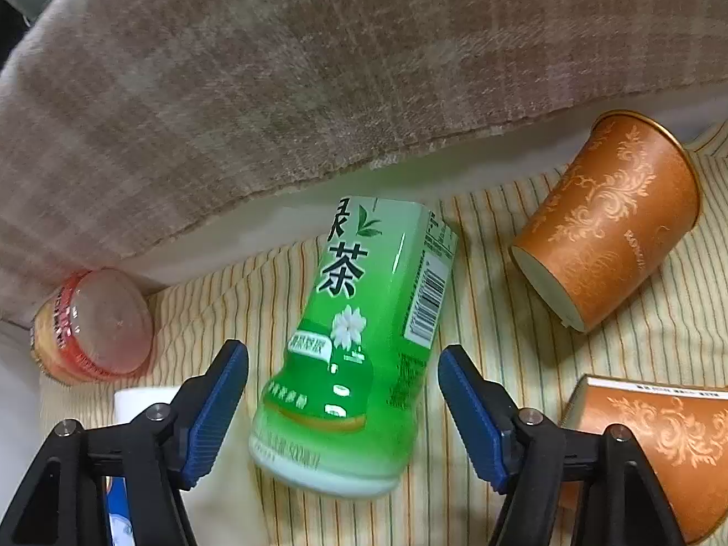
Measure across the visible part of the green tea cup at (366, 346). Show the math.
Real size ≈ 5.0 cm
Edges: (294, 331), (429, 360)
Apparent size = √((429 - 294)² + (360 - 331)²) = 138 px
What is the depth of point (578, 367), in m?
0.118
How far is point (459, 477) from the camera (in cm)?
12.3
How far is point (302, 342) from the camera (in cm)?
11.3
